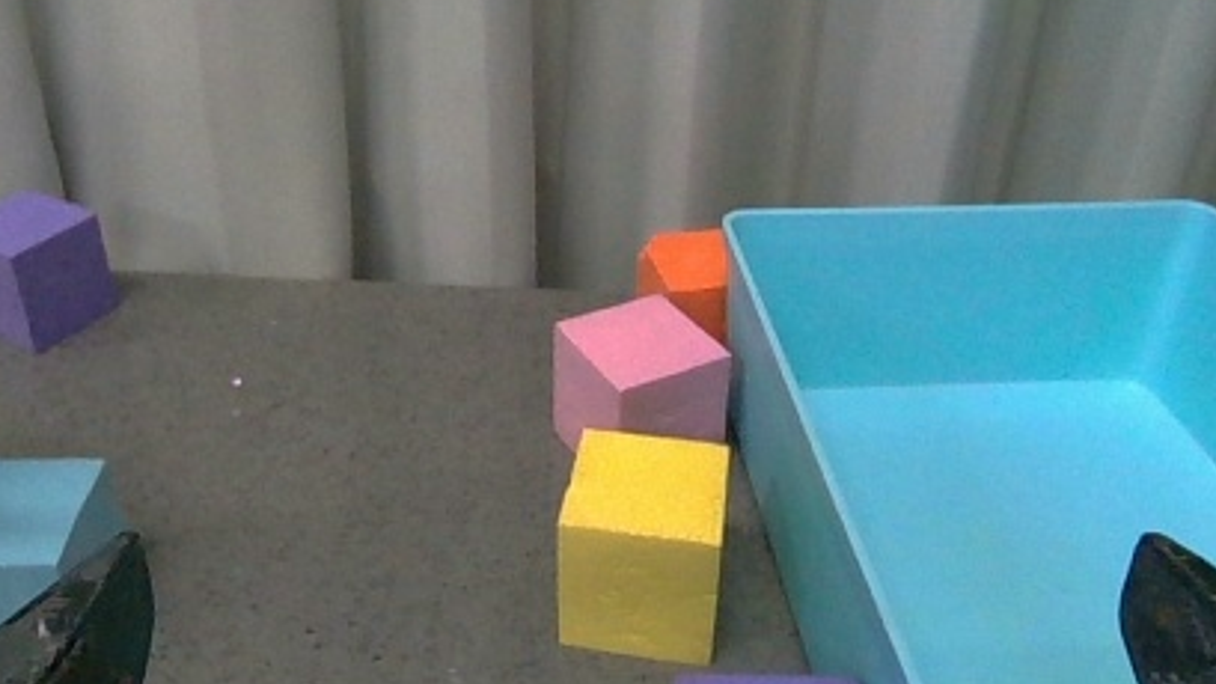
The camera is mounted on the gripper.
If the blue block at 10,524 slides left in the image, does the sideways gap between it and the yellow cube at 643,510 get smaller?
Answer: no
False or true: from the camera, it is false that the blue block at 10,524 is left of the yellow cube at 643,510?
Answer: false
